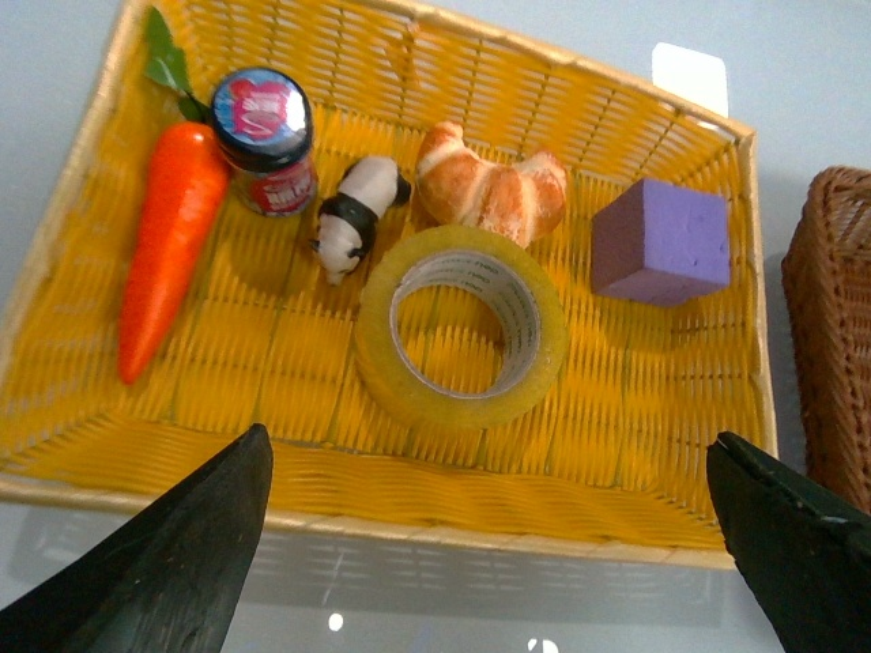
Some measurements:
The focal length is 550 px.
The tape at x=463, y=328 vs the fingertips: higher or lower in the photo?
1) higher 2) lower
1) higher

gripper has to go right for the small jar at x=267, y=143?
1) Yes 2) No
2) No

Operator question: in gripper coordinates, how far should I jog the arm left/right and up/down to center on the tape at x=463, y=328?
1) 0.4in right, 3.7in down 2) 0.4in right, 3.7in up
1) 0.4in right, 3.7in down

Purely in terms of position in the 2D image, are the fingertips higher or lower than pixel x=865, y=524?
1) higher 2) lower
1) higher

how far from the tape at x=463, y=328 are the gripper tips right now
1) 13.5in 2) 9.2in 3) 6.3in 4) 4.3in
2) 9.2in

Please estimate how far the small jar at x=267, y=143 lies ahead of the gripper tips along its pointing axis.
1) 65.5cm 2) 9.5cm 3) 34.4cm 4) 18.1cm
4) 18.1cm

